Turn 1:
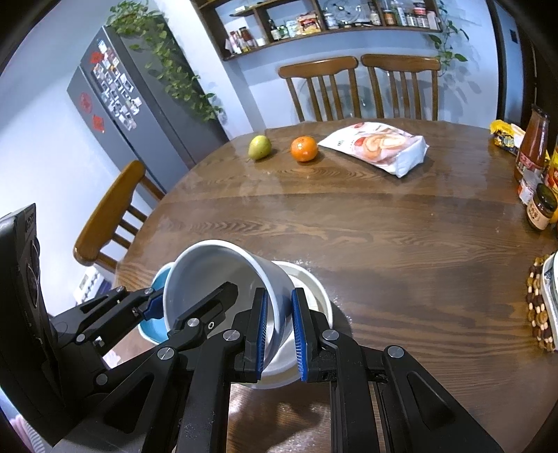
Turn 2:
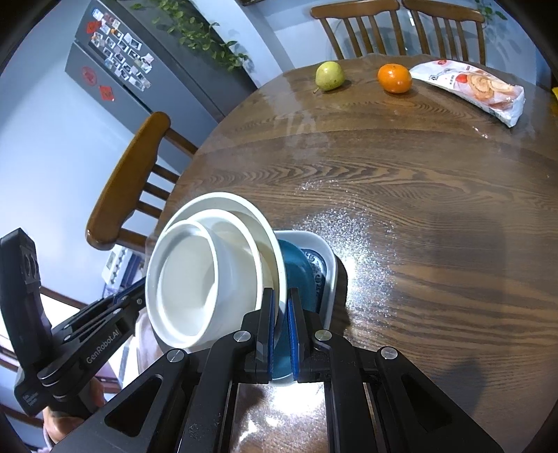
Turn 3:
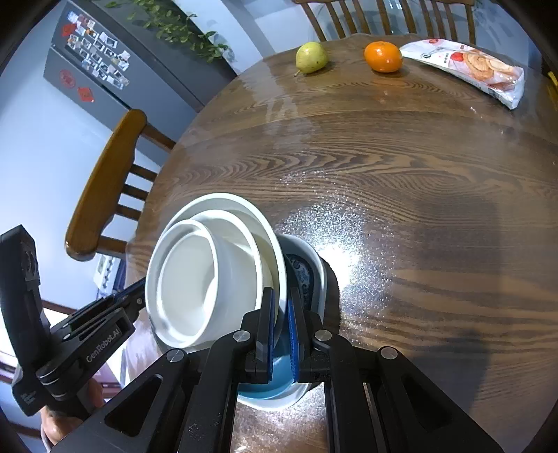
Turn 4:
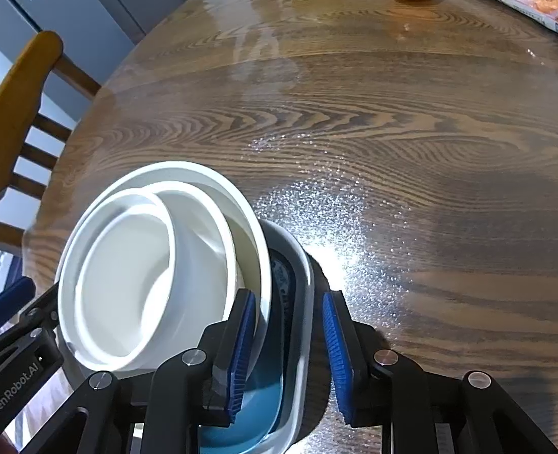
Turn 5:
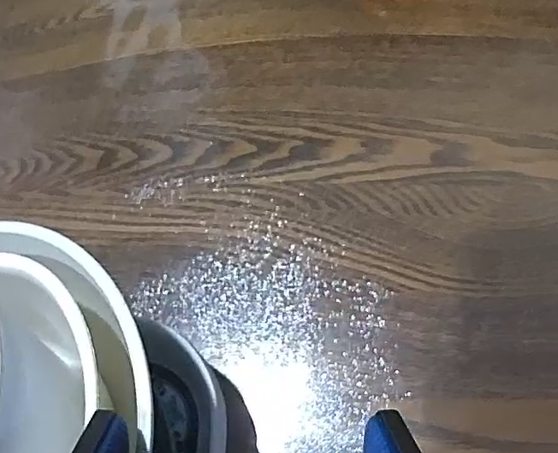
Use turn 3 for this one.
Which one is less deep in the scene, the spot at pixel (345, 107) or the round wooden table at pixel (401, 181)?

the round wooden table at pixel (401, 181)

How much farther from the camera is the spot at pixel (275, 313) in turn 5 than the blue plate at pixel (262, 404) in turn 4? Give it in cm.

5.8cm

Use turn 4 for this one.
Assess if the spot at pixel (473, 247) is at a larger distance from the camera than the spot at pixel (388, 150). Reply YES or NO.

NO

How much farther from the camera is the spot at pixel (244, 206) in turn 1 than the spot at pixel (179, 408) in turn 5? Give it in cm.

25.2cm

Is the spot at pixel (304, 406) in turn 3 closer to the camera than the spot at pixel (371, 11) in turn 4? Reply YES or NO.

YES

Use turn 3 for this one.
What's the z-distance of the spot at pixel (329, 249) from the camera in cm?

18.1cm

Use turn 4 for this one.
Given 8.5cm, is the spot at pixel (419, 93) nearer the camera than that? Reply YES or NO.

NO

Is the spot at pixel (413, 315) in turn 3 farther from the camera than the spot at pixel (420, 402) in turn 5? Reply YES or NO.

NO

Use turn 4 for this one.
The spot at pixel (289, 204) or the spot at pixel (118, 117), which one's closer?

the spot at pixel (289, 204)

